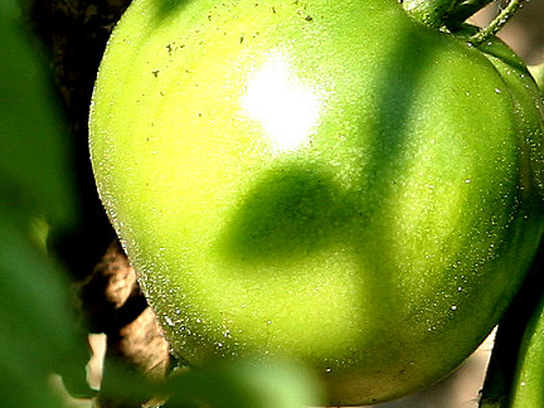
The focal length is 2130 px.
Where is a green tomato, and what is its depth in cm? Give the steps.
Position in the image: (315, 166)
Endpoints: (134, 4), (490, 325)
Span in pixels = √((490 - 134)² + (325 - 4)²) = 479 px
True span ≈ 7.0 cm
Distance = focal length · true span / span in pixels = 2130 · 7.0 / 479 = 31.1 cm
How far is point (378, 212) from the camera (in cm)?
30.7
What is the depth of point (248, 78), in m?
0.307
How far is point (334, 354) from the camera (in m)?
0.312
